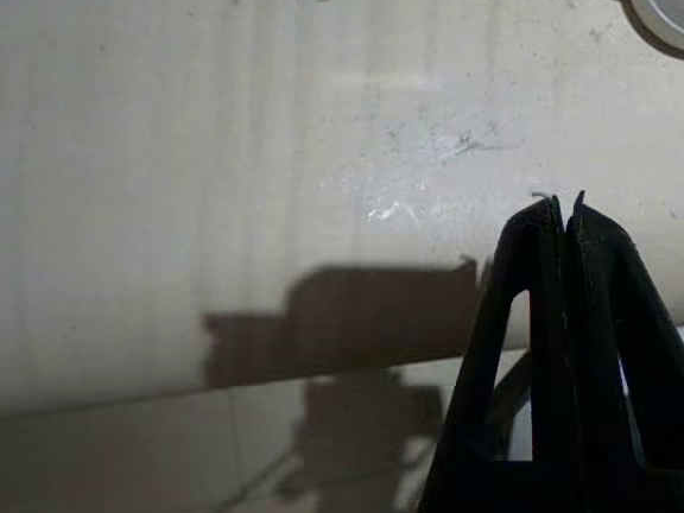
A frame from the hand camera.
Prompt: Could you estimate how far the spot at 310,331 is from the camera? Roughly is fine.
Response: 0.21m

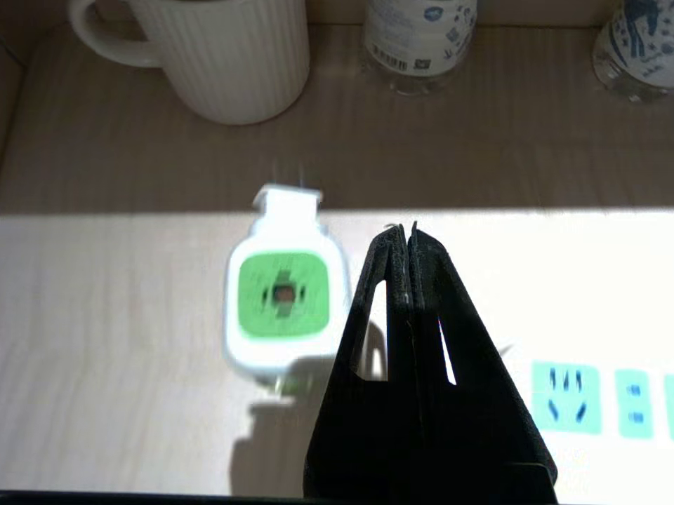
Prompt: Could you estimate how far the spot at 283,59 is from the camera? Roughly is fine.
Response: 0.26m

